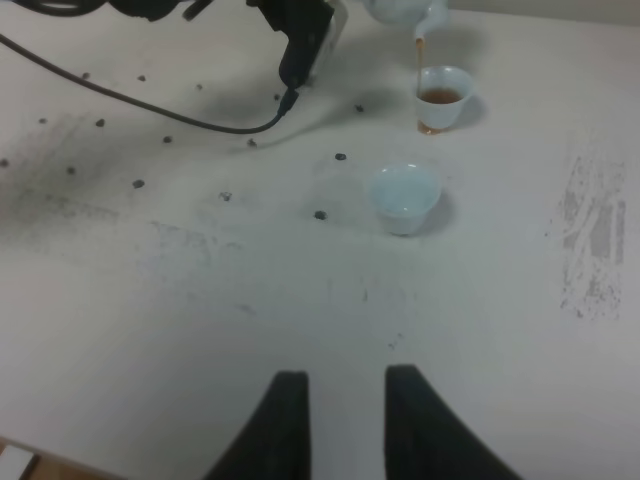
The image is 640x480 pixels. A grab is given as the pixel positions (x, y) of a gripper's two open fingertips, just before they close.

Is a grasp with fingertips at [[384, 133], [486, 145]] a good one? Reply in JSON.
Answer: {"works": false, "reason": "misses"}

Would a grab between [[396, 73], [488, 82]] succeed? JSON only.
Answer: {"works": false, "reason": "misses"}

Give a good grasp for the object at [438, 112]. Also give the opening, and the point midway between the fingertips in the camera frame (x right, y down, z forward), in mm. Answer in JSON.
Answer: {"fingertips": [[395, 105], [481, 112]], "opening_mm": 75, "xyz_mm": [106, -103, 452]}

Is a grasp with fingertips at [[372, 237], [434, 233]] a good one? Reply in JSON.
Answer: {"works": false, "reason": "slips"}

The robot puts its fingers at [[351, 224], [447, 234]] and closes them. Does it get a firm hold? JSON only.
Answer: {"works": true}

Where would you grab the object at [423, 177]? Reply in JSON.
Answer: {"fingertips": [[352, 208], [451, 215]]}

